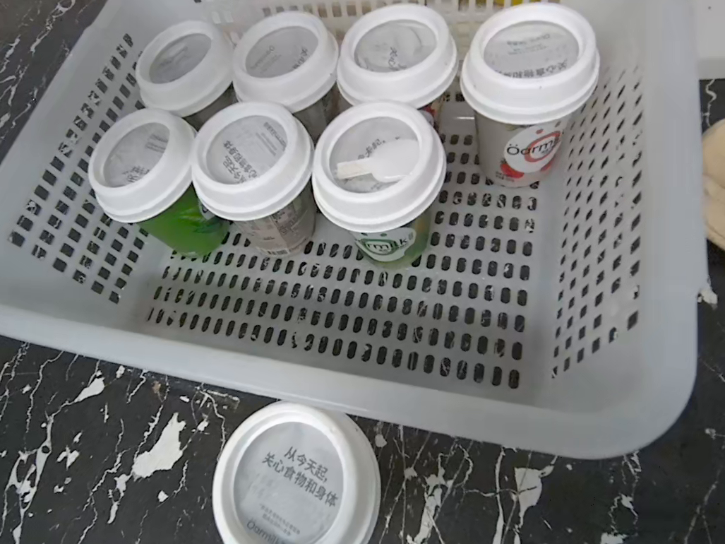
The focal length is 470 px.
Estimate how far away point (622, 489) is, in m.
0.236
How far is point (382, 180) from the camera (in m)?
0.251
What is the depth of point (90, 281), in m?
0.317
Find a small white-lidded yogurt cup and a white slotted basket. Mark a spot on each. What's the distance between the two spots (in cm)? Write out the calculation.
Small white-lidded yogurt cup: at (296, 472), depth ≈ 20.8 cm
White slotted basket: at (522, 342), depth ≈ 27.1 cm
Offset across the image ≈ 13.1 cm
Depth offset = 27.1 - 20.8 = 6.3 cm
Distance = √(offset across the image² + depth offset²) = √(13.1² + 6.3²) = 14.5 cm
